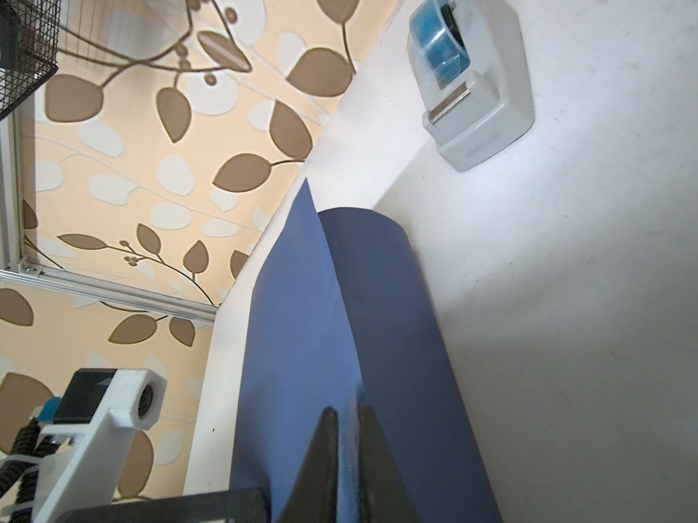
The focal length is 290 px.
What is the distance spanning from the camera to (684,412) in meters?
0.093

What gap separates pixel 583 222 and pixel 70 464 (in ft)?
0.909

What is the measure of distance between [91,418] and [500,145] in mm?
282

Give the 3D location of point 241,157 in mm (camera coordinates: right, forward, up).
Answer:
(-198, 536, 180)

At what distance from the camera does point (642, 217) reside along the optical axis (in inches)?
4.47

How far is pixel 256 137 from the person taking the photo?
51.4 cm

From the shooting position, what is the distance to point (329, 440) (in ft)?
0.255

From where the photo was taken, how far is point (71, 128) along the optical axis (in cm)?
46.5

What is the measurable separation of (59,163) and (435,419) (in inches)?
27.24

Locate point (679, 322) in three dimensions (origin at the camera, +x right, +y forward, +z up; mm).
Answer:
(110, 99, -19)

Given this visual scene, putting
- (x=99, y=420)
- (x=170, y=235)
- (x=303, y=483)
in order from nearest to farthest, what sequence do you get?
1. (x=303, y=483)
2. (x=99, y=420)
3. (x=170, y=235)

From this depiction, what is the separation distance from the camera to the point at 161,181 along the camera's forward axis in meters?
0.547

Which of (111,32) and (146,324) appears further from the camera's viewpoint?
(146,324)

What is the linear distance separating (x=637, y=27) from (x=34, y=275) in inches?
38.50

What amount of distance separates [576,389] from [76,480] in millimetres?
242

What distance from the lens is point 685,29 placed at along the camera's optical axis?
118mm

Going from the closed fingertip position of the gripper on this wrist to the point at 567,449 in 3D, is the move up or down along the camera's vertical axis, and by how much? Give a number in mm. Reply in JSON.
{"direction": "down", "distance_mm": 19}

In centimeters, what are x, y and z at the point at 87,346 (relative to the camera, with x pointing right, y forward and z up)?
(-57.4, 64.3, -17.4)

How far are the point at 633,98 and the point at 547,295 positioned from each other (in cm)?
8.8

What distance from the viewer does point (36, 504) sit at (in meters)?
0.157

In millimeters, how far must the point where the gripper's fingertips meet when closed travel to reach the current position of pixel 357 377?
17

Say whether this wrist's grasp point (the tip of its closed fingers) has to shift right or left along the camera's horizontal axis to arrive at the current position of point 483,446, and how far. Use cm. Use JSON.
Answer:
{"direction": "right", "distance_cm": 6.4}

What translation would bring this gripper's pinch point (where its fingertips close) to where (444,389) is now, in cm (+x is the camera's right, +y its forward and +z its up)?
(4.9, 5.2, -1.1)

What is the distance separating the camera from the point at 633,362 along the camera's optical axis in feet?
0.345

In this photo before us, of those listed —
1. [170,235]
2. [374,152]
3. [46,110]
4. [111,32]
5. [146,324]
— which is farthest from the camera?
[146,324]

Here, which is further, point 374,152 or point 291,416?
point 374,152

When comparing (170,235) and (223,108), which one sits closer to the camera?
(223,108)
